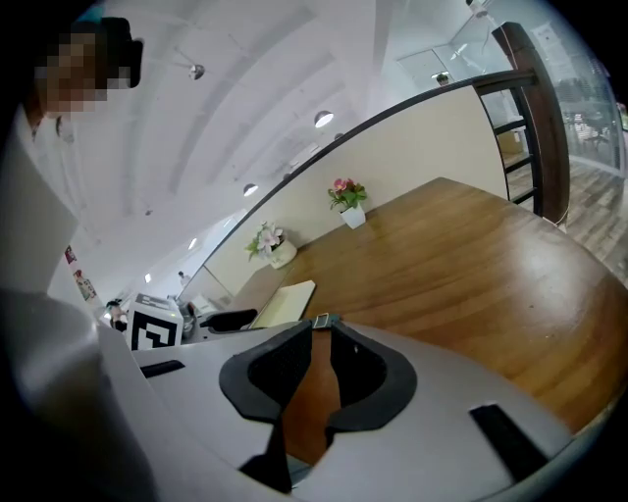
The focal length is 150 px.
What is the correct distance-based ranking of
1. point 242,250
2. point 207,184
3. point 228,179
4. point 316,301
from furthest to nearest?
point 228,179 > point 207,184 > point 242,250 > point 316,301

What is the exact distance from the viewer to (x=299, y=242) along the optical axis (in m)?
0.668

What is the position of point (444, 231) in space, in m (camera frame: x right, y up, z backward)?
(0.212, 0.028, -0.212)

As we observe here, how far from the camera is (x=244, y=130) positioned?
3.197 m

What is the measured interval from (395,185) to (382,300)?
423 mm

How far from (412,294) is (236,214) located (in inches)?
221.05

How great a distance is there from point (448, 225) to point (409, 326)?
0.198 m

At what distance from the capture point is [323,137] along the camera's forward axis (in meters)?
4.260

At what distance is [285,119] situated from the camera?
11.711 feet

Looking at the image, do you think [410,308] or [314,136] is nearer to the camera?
[410,308]

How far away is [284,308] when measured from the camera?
11.85 inches

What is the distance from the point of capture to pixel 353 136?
40.9 centimetres

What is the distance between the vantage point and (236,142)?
337.0 centimetres

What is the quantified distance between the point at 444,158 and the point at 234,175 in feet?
18.512

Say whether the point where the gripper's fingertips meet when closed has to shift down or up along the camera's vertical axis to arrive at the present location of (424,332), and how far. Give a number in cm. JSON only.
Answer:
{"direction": "down", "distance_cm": 3.5}

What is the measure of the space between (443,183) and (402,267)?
0.337 metres

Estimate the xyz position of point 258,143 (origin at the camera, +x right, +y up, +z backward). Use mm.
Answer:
(-1999, 3338, -3946)

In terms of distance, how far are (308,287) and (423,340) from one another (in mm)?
235

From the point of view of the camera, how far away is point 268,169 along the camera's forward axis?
15.932ft

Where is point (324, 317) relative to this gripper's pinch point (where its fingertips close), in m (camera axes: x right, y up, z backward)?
(0.012, -0.057, -0.115)

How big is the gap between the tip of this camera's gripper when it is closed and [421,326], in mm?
120

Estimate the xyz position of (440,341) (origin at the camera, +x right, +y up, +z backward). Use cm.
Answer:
(11.4, -9.0, -10.4)

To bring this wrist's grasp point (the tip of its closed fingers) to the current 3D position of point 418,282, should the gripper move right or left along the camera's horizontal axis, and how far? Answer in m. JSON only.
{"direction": "right", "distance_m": 0.137}

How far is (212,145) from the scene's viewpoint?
9.224ft

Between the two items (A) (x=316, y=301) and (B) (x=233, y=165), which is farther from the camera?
(B) (x=233, y=165)

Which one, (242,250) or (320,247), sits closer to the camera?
(320,247)

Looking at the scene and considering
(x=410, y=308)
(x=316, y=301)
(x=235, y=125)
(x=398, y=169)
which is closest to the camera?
(x=410, y=308)
